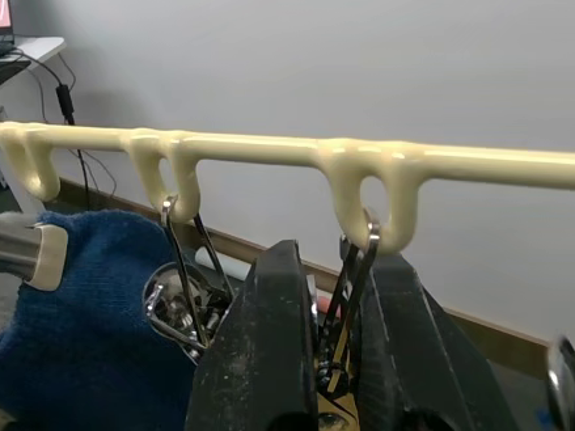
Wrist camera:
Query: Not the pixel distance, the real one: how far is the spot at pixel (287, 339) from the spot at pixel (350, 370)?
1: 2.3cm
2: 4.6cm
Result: 1
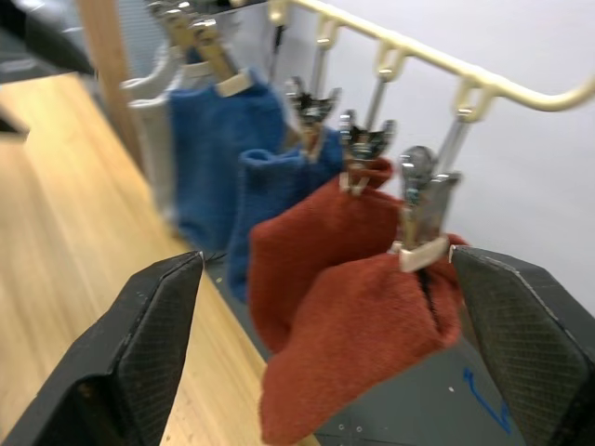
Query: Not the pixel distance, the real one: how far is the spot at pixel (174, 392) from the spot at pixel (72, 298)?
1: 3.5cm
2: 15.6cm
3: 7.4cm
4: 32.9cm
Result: 4
